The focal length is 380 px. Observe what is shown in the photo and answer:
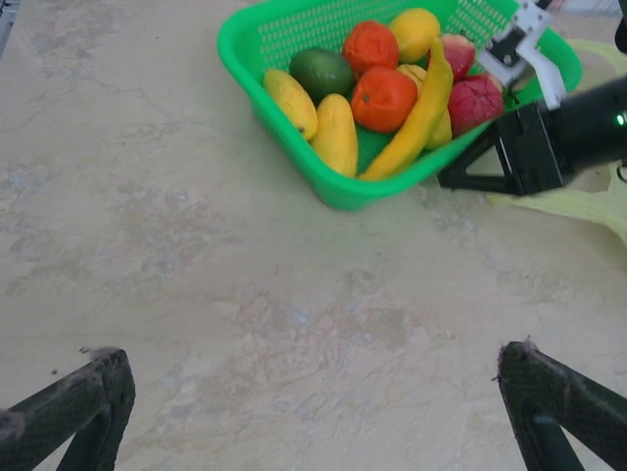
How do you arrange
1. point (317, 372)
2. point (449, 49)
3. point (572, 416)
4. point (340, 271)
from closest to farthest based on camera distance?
point (572, 416) < point (317, 372) < point (340, 271) < point (449, 49)

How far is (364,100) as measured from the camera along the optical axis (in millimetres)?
426

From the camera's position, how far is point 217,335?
1.138 ft

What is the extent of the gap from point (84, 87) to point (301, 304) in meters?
0.369

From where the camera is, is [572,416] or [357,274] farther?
[357,274]

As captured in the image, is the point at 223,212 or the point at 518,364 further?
the point at 223,212

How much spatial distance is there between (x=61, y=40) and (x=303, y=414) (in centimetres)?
53.6

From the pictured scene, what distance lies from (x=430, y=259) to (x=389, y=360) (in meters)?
0.118

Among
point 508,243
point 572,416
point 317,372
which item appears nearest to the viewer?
point 572,416

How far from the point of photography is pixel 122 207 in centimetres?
39.2

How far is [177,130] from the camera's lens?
444 mm

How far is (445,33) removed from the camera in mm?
533

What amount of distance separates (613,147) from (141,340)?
396mm

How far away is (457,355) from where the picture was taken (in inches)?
14.36

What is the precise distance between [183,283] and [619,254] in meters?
0.487

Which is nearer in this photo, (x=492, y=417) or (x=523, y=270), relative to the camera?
(x=492, y=417)

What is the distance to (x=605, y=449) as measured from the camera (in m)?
0.065

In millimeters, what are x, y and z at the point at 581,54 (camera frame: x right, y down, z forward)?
(386, -253, 536)

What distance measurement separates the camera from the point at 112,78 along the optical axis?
467 mm

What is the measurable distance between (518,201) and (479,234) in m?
0.070

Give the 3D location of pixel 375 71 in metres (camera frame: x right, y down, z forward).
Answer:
(0.075, -0.183, 0.432)

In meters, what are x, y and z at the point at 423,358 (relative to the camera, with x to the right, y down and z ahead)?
(0.108, 0.119, 0.360)

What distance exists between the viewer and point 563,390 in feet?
0.239
